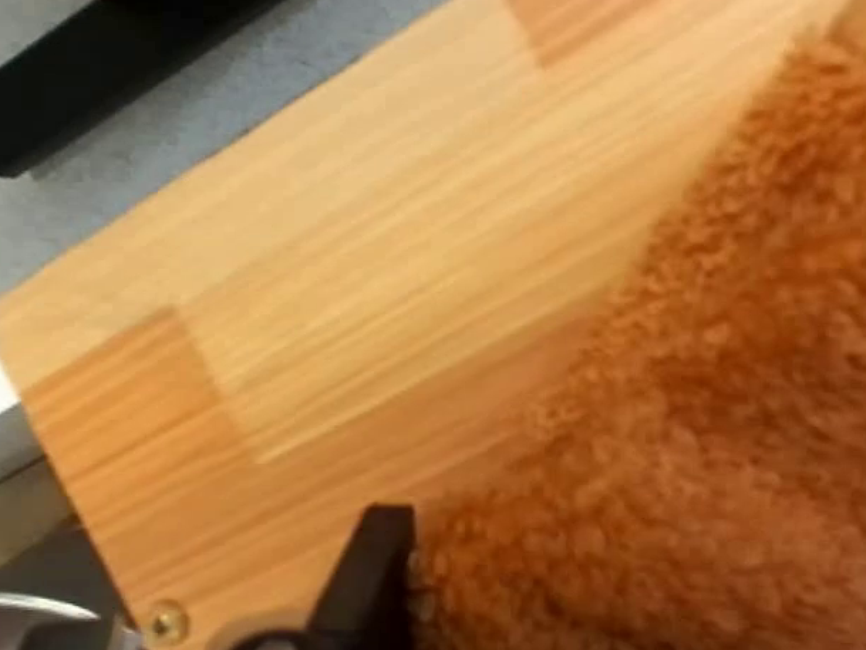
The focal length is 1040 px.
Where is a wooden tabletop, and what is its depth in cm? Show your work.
Location: (366, 289)
Endpoints: (371, 53), (566, 348)
Size in pixels = √((566 − 371)² + (348 − 53)²) = 354 px
Real size ≈ 5.3 cm
Depth = focal length × real size / size in pixels = 1040 × 5.3 / 354 = 15.6 cm
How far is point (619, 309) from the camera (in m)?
0.15
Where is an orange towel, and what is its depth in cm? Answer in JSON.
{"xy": [821, 474], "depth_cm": 13.8}
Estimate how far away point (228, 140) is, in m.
0.78
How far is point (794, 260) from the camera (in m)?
0.14
